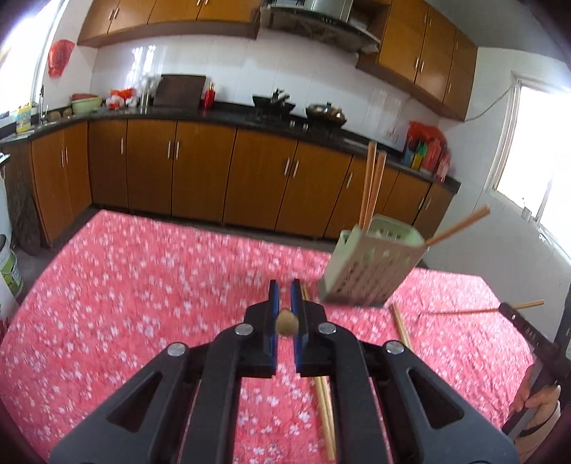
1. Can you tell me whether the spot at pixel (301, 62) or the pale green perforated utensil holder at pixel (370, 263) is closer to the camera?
The pale green perforated utensil holder at pixel (370, 263)
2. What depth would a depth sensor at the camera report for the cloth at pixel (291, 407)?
7.3 inches
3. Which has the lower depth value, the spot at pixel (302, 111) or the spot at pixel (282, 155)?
The spot at pixel (282, 155)
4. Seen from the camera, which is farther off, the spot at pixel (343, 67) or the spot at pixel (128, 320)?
The spot at pixel (343, 67)
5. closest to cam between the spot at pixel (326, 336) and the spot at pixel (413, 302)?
The spot at pixel (326, 336)
